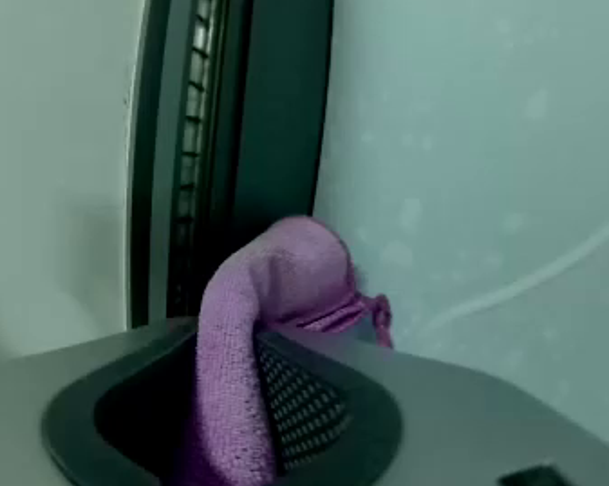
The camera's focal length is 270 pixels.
Out of the spot at pixel (358, 270) and the spot at pixel (281, 279), which one is the farther away? Answer in JSON.
Answer:
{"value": "spot at pixel (358, 270)"}
How far back from the lens is the purple cloth at pixel (284, 268) (metres)? Answer in JSON.
Answer:
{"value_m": 0.122}
Camera distance of the spot at pixel (449, 239) (metres)? Answer in JSON.
Answer:
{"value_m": 0.108}
